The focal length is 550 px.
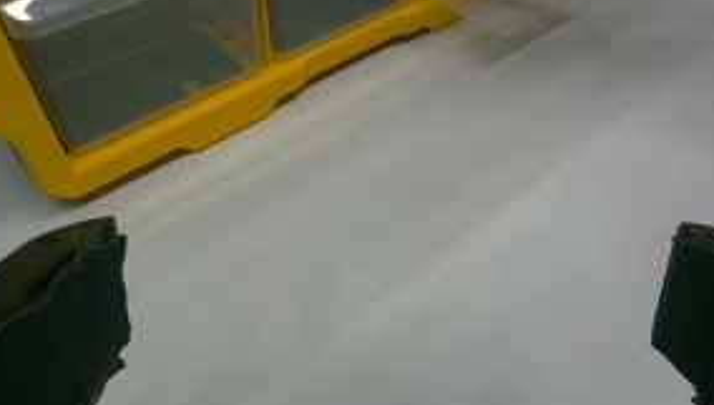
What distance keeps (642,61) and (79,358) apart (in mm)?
387

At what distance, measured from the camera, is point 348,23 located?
0.335 meters

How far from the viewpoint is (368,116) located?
31.9cm

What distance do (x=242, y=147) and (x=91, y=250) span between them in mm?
224

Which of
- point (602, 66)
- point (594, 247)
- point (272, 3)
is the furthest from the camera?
point (602, 66)

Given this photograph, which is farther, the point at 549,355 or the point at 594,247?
the point at 594,247

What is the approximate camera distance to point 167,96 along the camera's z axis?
0.891 ft

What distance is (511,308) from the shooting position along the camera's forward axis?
0.234m

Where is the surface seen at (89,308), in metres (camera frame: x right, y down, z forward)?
(-0.040, 0.016, 0.079)

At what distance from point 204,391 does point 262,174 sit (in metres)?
0.119

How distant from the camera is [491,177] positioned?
28.8cm

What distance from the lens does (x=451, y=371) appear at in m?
0.213

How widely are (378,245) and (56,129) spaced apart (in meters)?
0.155

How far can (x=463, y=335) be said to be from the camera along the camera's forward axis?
224 mm

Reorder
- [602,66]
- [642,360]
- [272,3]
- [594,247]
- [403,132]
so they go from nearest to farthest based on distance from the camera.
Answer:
[642,360] < [594,247] < [272,3] < [403,132] < [602,66]

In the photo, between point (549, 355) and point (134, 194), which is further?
point (134, 194)

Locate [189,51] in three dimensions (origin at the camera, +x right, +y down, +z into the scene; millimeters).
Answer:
(-82, -74, 267)

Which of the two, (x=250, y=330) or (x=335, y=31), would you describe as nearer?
(x=250, y=330)

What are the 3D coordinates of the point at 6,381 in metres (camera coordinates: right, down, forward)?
(-0.041, 0.021, 0.061)

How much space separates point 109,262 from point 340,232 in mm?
177

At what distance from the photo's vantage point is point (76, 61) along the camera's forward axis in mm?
229

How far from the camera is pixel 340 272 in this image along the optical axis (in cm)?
24.4
